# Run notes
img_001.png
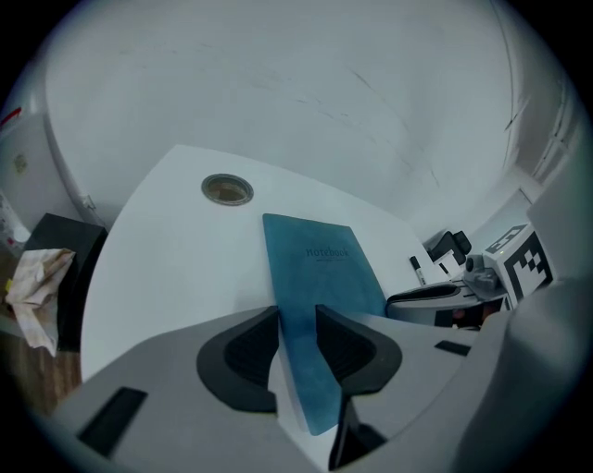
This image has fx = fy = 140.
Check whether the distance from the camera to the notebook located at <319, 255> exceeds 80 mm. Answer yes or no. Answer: Yes
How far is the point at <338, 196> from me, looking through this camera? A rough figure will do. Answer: Around 320 mm
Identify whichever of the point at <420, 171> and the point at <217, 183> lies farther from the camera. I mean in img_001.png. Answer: The point at <420, 171>
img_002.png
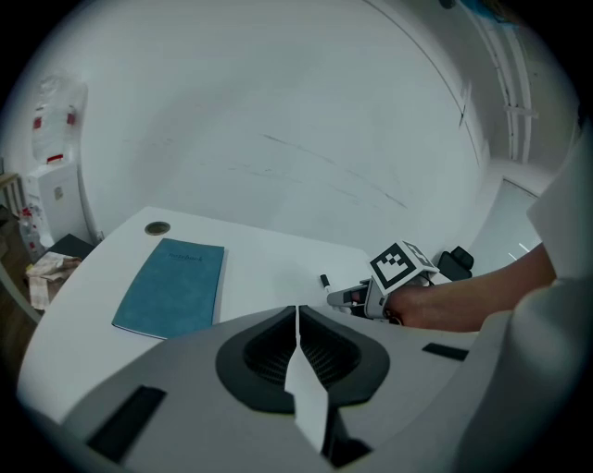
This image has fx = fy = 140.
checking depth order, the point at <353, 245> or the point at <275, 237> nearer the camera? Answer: The point at <275, 237>
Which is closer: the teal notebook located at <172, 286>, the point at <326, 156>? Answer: The teal notebook located at <172, 286>
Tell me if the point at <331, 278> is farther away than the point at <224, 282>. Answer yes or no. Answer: Yes
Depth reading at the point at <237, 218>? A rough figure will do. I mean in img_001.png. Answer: Around 148 mm
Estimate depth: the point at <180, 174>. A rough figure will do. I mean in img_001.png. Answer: Around 144 mm
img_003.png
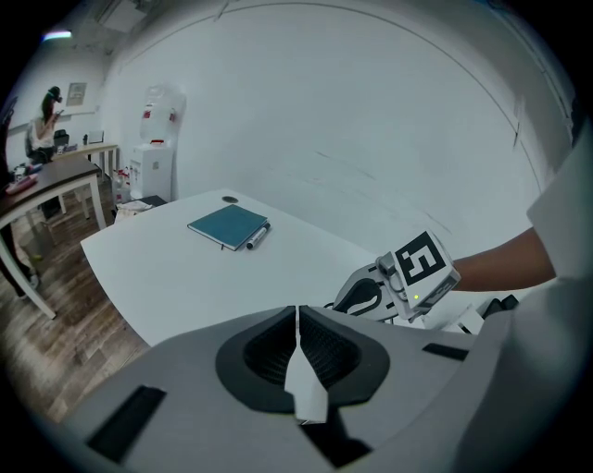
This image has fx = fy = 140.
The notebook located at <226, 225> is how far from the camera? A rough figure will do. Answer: Around 364 mm
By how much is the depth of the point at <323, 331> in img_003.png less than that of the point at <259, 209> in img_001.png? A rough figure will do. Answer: 102 mm
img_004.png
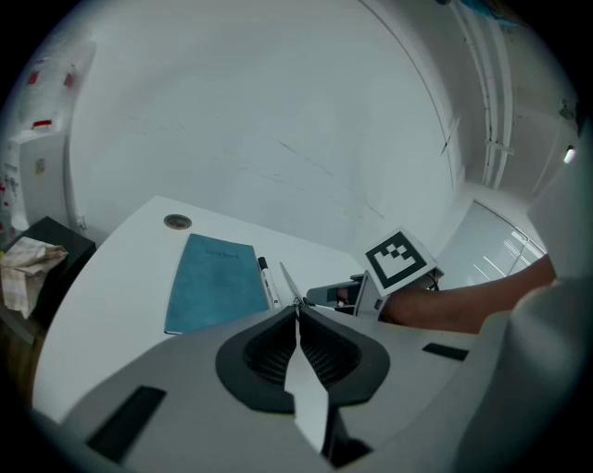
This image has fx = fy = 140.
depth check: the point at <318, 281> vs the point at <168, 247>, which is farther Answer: The point at <318, 281>
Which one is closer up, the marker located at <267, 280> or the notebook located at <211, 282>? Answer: The notebook
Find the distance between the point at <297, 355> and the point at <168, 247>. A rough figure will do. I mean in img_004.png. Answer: Around 298 mm
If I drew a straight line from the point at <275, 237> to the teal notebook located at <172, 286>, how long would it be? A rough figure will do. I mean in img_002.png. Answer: Around 317 mm
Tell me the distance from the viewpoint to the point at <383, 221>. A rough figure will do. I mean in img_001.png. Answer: Around 387 mm
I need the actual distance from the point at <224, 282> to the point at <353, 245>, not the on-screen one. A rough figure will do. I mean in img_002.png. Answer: Around 824 mm
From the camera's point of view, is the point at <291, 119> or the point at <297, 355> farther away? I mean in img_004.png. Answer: The point at <291, 119>
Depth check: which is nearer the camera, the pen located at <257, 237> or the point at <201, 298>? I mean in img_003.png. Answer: The point at <201, 298>
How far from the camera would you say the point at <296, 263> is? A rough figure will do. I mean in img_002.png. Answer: Around 378 mm
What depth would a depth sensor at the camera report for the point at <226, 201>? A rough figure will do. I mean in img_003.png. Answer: Around 516 mm
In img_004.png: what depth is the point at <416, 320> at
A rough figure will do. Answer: Around 98 mm
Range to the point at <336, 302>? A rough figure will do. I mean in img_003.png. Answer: Around 232 mm
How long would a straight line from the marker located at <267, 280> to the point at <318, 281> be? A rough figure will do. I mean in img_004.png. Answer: Around 170 mm
